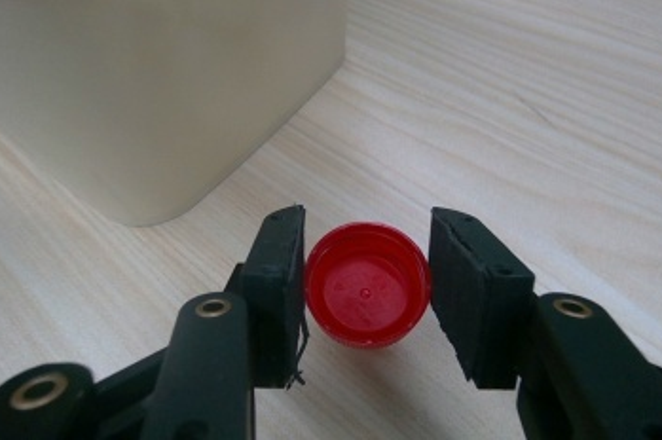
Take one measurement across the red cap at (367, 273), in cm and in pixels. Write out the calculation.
Physical size ≈ 2.8 cm
Opposite edges: (367, 222), (367, 346)
Size in pixels = 346 − 222 = 124 px
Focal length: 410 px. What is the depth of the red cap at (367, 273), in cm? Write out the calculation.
Depth = focal length × physical size / size in pixels = 410 × 2.8 / 124 = 9.3 cm
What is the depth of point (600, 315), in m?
0.066
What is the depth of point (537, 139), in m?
0.171
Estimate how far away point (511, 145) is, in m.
0.170
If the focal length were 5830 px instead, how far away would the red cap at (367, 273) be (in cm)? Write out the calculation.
Depth = focal length × physical size / size in pixels = 5830 × 2.8 / 124 = 131.6 cm
